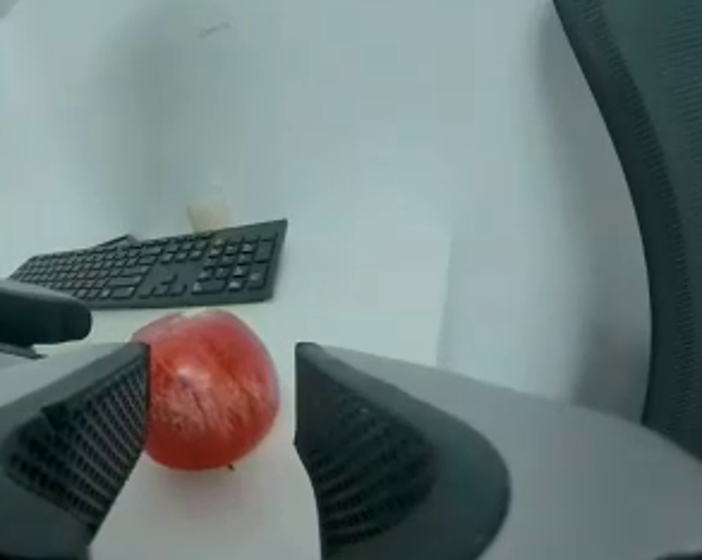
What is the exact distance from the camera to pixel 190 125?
42.7 cm

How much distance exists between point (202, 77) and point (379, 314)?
359 mm

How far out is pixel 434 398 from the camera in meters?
0.089

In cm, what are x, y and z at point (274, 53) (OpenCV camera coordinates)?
(-7.3, -25.2, 35.3)

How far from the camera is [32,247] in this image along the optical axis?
2.030 feet

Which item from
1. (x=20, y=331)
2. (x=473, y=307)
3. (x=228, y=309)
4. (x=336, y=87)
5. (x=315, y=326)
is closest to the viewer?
(x=20, y=331)

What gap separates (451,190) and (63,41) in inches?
26.70

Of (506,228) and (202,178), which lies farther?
(202,178)

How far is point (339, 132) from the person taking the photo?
0.384 m

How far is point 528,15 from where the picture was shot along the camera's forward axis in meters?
0.283

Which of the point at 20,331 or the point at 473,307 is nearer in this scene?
the point at 20,331

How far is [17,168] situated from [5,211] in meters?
0.106

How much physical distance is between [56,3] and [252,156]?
0.505 metres

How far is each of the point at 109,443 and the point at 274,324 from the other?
0.215 meters

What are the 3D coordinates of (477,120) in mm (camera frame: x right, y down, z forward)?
(130, -144, 344)

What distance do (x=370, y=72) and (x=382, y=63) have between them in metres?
0.016

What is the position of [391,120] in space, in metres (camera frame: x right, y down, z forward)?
(0.049, -0.159, 0.364)

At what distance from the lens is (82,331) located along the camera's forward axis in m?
0.179

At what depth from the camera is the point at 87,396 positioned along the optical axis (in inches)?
2.87

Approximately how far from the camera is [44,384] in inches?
2.61

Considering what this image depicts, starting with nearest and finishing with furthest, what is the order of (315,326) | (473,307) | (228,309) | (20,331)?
1. (20,331)
2. (315,326)
3. (228,309)
4. (473,307)

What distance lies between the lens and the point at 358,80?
350 mm

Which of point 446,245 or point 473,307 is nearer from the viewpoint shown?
point 446,245
